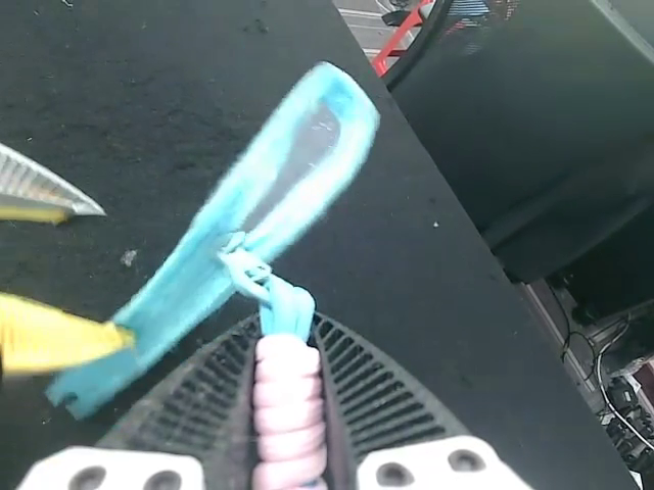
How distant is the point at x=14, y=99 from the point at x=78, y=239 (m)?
0.129 m
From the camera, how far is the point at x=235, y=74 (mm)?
464 mm
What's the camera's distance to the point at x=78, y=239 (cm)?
32.8 cm
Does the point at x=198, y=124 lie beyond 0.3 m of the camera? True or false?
True
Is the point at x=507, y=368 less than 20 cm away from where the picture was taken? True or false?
False
